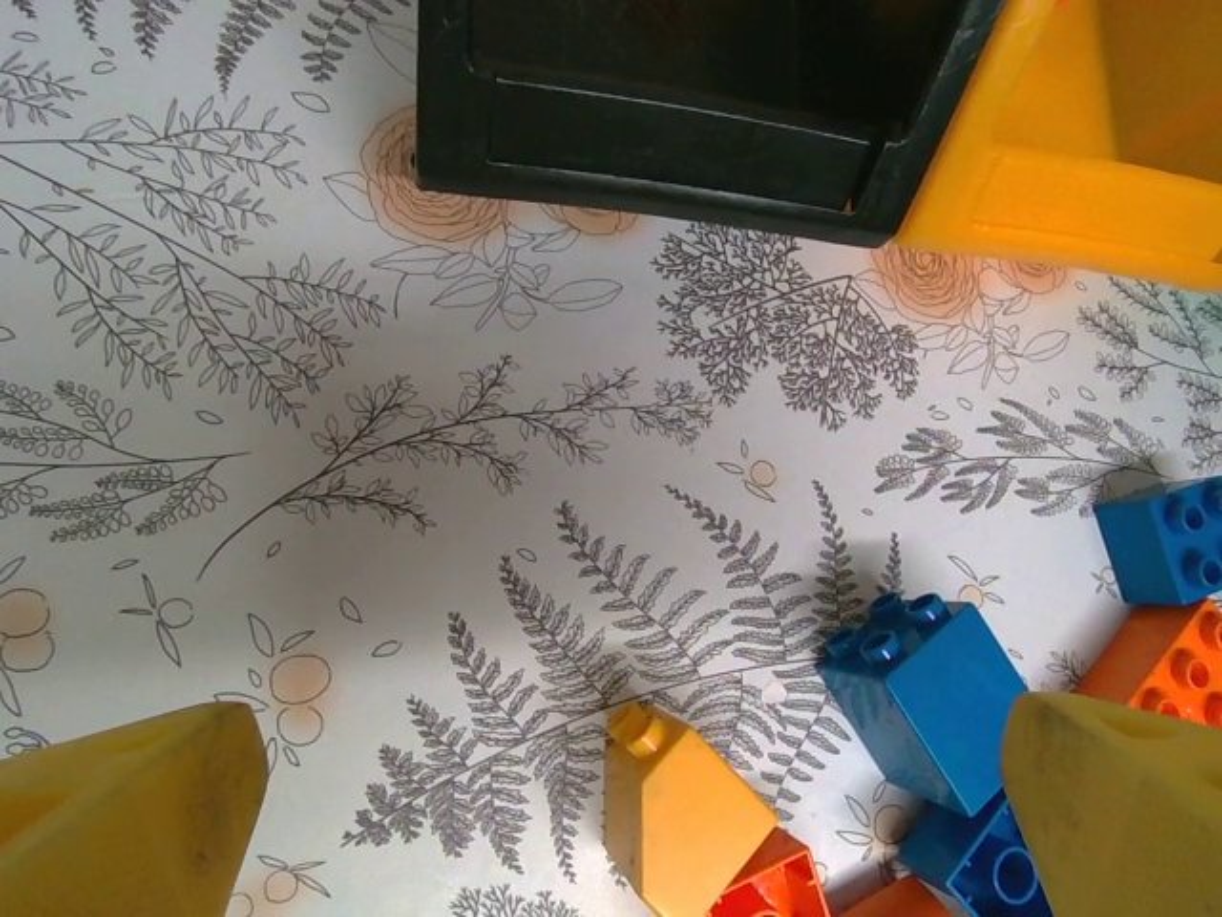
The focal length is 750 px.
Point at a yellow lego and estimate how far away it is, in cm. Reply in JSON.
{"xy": [684, 820], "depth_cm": 15.3}
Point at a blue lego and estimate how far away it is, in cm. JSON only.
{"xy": [923, 679], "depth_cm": 17.2}
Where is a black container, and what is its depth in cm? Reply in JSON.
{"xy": [783, 115], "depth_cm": 16.9}
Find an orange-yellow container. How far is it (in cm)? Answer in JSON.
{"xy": [1089, 195], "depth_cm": 19.4}
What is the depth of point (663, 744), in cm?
15.8
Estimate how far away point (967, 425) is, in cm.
22.4
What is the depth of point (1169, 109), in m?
0.236
